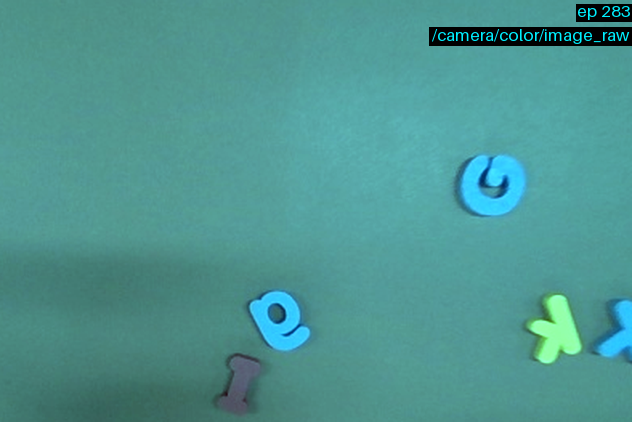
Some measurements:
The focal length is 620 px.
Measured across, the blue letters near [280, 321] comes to 0.024 m.
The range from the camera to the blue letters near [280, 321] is 0.335 m.
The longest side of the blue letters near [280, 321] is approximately 0.034 m.
